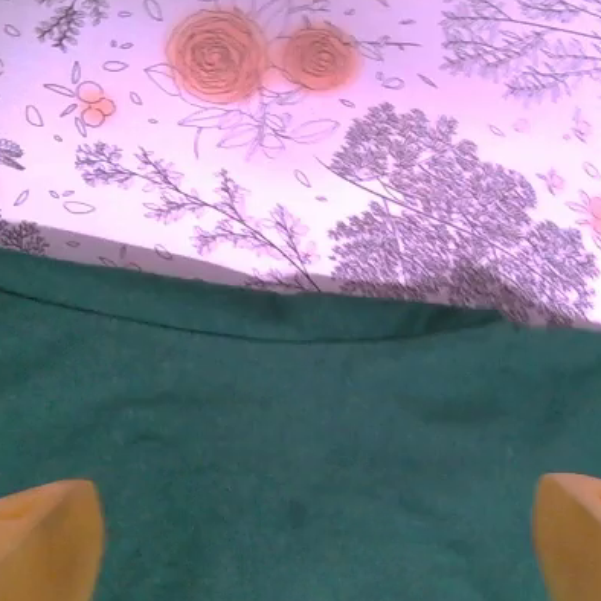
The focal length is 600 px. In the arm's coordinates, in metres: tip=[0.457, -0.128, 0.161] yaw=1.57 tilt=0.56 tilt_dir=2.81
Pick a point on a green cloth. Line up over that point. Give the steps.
Green cloth: at (316, 467)
Where the gripper would land: (243, 402)
Gap right in the image ≈ 0.029 m
Gap up in the image ≈ -0.028 m
Image right, in the arm's axes = (cos(yaw), sin(yaw)) = (cos(1.57), sin(1.57)) = (0.001, 1.000)
Image up, in the arm's axes = (-sin(yaw), cos(yaw)) = (-1.000, 0.001)
Move = gap right × image right + gap up × image up = 0.029 × (0.001, 1.000) + (-0.028) × (-1.000, 0.001) = (0.028, 0.029) m
Goal = tip + move = (0.457, -0.128) + (0.028, 0.029) = (0.485, -0.099) m
Distance to move = √(0.028² + 0.029²) = 0.040 m
Lined up already (within 0.02 m)? 0.040 ≥ 0.02, so no
